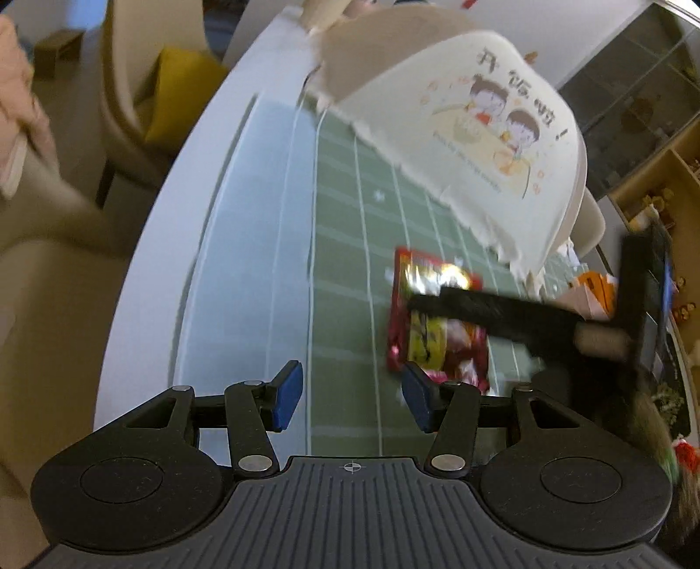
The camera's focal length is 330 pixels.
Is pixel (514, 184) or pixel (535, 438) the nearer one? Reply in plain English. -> Measured from the camera, the closer of pixel (514, 184) and pixel (535, 438) is pixel (535, 438).
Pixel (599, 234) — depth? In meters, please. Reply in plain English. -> Looking through the camera, pixel (599, 234) is about 0.965 metres away.
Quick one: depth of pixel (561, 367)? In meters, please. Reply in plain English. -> The estimated depth of pixel (561, 367) from the camera is 0.140 metres.
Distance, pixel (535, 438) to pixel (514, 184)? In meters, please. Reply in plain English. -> As the crow flies, pixel (535, 438) to pixel (514, 184) is 0.413 metres.
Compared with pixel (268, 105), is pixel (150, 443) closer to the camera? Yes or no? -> yes
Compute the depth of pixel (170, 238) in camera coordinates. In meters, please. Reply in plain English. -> The camera depth at pixel (170, 238) is 0.184 metres.
